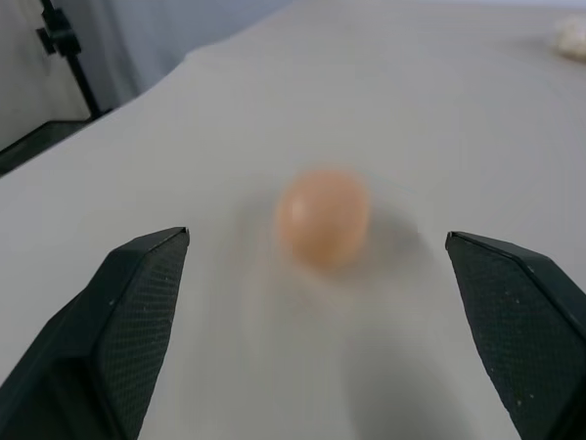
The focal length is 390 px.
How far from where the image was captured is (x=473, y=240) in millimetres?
90

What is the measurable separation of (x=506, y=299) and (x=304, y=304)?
0.243 ft

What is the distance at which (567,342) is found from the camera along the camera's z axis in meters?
0.061

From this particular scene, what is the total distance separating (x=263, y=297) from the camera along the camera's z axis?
0.458 ft

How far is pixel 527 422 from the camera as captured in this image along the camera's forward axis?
68 millimetres

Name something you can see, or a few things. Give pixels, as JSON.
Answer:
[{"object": "egg", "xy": [322, 218]}]

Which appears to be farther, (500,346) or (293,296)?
(293,296)

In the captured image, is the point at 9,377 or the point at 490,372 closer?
the point at 9,377

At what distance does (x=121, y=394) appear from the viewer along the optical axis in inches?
2.51

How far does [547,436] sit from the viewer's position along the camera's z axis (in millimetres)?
63

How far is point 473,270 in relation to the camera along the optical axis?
88mm

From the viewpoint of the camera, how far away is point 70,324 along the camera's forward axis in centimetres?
6.0

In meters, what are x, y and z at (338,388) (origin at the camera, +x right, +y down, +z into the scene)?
(0.013, 0.048, 0.109)

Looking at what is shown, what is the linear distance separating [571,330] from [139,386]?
0.242 feet

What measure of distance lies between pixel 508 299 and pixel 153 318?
70 millimetres

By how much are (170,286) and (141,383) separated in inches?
0.92

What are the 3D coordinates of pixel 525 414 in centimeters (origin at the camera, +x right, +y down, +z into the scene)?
(4.2, 3.5, 6.9)
